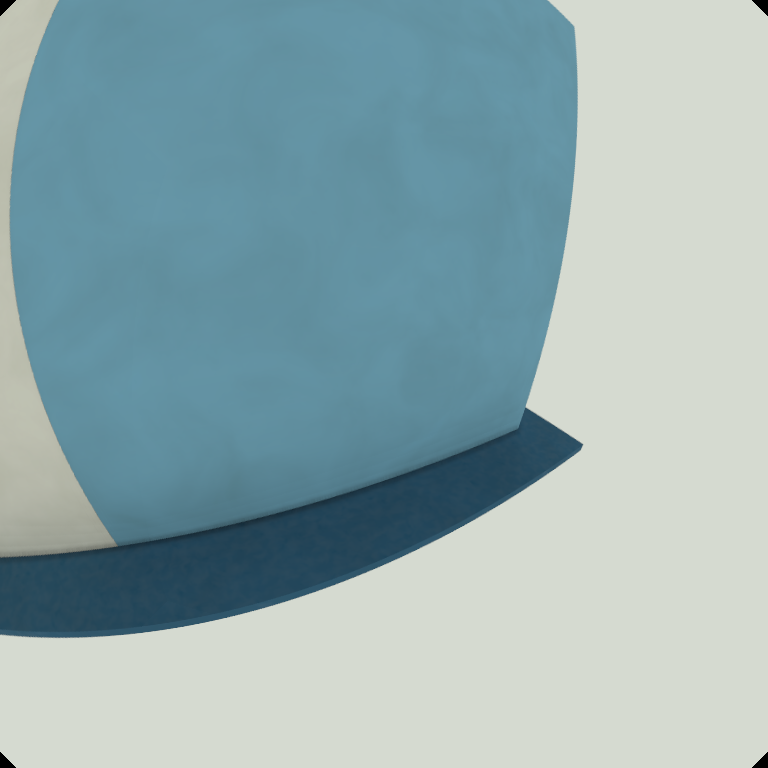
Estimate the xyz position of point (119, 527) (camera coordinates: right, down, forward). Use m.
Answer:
(-0.961, 0.522, 0.801)

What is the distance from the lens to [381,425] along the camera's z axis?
1241mm

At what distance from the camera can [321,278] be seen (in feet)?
2.837

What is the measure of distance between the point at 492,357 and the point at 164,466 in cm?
139.5

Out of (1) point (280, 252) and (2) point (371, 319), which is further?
(2) point (371, 319)

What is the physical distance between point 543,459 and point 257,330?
1.579 meters

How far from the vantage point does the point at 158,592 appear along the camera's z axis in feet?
2.376

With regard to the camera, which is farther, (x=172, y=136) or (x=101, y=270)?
(x=101, y=270)

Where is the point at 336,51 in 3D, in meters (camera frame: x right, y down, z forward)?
(-0.132, -0.925, 0.539)

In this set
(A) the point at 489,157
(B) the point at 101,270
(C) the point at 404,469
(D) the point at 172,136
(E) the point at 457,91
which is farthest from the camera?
(C) the point at 404,469

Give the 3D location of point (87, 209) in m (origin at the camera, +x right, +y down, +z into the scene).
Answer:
(-0.703, -0.414, 0.443)

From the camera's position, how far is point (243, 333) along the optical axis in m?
0.815

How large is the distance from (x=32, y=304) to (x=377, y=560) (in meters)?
1.334

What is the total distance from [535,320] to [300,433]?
124.9 centimetres

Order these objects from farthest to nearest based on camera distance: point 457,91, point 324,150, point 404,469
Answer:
1. point 404,469
2. point 457,91
3. point 324,150

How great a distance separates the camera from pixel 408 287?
1.028 metres

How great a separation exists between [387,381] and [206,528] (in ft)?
2.962

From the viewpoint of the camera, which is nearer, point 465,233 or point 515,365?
point 465,233

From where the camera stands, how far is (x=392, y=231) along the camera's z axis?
907 millimetres

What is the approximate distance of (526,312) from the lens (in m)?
1.426

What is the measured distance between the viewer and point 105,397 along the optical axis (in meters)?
0.653

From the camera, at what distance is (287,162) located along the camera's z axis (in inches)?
26.08

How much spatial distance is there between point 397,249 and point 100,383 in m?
0.967
